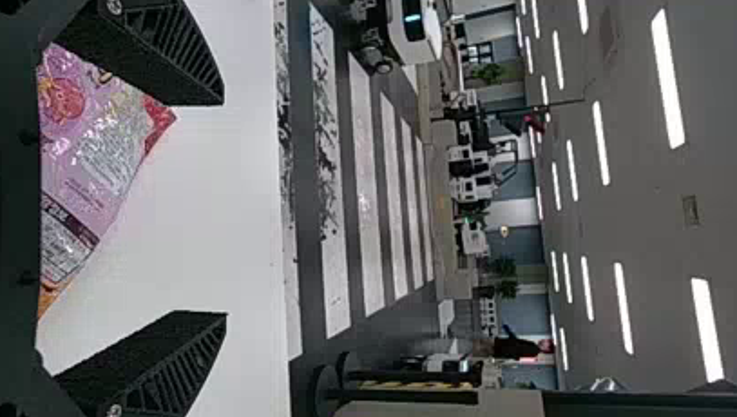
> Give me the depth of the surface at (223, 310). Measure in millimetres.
478 mm
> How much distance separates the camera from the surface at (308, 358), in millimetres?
2197 mm
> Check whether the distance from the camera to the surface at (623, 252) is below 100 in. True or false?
false
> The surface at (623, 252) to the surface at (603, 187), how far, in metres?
1.082 m
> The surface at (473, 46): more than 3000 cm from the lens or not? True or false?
false
